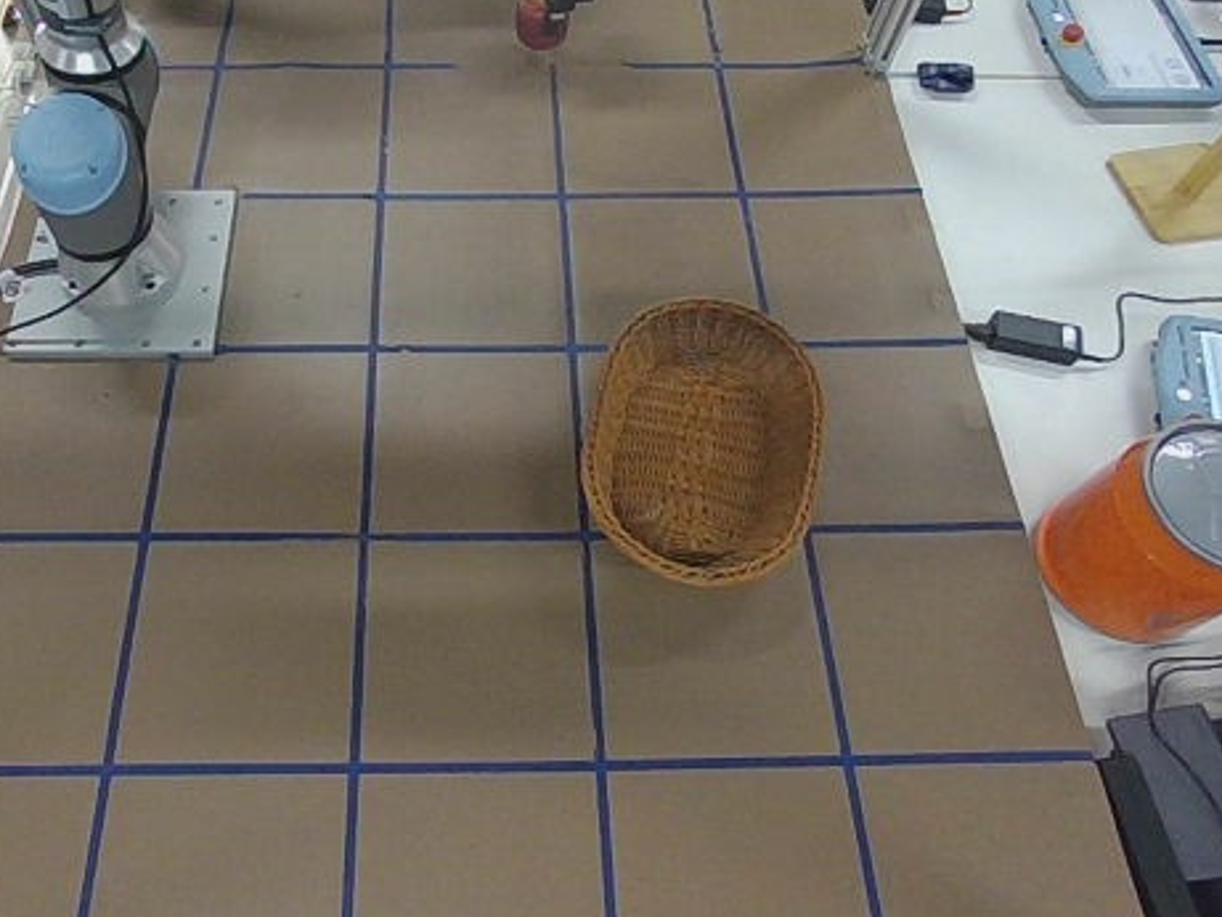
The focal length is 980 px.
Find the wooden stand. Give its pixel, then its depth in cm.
(1194, 192), 136.3 cm
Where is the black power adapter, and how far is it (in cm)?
(1013, 335), 125.4 cm
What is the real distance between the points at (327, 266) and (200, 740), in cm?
58.5
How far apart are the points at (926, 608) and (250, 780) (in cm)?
70.7
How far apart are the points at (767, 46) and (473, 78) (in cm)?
43.9
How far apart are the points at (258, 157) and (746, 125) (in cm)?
67.4
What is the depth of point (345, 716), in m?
0.972
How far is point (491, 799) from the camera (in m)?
0.932
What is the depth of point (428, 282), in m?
1.234
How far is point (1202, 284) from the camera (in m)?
1.315
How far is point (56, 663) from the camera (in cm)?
99.9
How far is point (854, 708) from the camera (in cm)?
97.1
